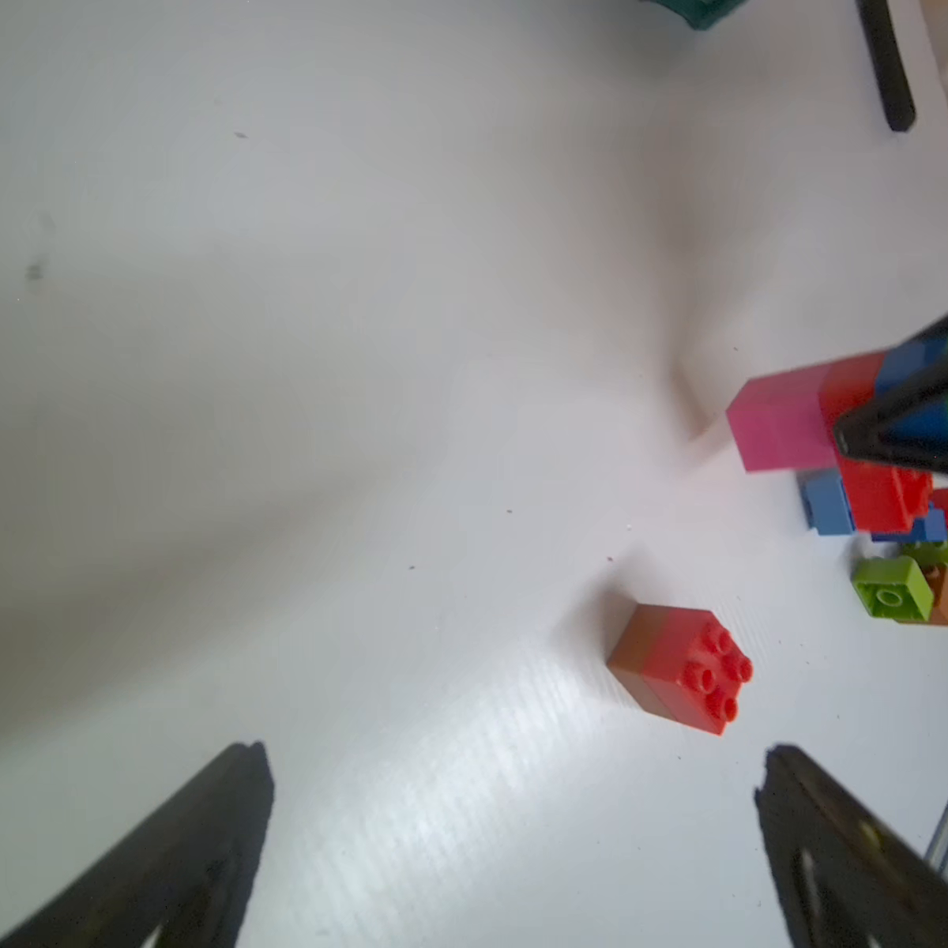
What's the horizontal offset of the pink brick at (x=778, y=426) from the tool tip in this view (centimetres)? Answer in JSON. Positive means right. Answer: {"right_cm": 12}
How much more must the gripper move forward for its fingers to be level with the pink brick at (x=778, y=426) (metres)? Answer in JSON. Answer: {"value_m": 0.16}
